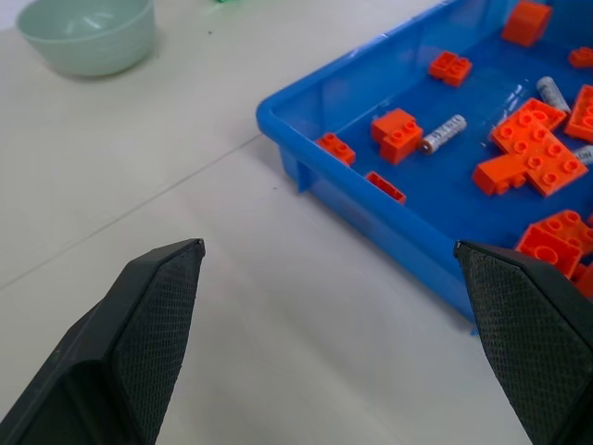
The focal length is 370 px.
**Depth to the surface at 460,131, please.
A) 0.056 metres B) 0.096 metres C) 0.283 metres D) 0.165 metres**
C

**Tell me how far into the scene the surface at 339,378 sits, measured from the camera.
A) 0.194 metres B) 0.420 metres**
A

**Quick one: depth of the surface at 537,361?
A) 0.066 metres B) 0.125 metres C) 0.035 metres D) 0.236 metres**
A

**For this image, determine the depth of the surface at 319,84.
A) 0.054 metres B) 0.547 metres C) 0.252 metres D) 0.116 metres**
C

